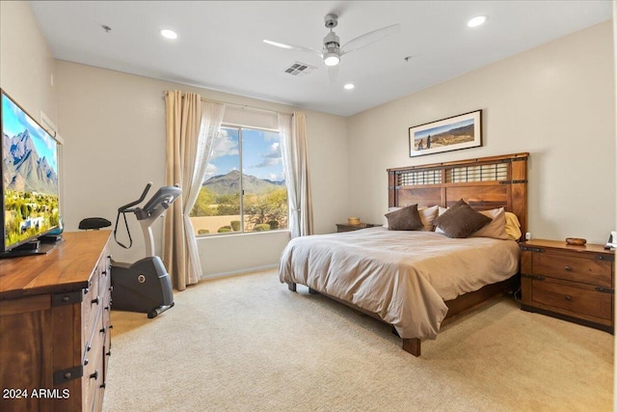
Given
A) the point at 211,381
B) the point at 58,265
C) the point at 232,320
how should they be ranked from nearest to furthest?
the point at 58,265
the point at 211,381
the point at 232,320

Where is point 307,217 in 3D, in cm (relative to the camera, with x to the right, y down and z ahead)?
(-3, 21, 515)

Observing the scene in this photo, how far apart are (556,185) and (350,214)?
11.1 feet

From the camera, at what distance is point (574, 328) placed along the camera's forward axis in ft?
8.30

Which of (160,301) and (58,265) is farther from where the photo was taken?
(160,301)

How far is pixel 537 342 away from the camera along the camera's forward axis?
2318 mm

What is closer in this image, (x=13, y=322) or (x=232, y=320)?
(x=13, y=322)

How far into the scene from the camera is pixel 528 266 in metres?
2.93

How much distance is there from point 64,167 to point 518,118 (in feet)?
18.3

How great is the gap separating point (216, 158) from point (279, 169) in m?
1.14

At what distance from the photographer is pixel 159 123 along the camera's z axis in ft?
12.9

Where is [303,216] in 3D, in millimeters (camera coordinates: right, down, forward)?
(-97, 195, 5102)

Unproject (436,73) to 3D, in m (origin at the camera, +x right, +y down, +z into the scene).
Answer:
(1.79, -1.85, 3.88)

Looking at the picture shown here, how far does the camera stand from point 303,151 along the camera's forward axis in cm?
512

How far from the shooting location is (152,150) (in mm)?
3883

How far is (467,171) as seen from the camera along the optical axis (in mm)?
3938

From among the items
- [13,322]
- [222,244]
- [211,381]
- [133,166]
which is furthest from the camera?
[222,244]

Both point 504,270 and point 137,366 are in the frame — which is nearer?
point 137,366

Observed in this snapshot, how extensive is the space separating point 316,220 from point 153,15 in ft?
12.8

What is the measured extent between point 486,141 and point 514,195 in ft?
2.69

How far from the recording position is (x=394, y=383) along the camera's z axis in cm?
184

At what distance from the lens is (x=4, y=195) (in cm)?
123

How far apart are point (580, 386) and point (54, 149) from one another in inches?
161
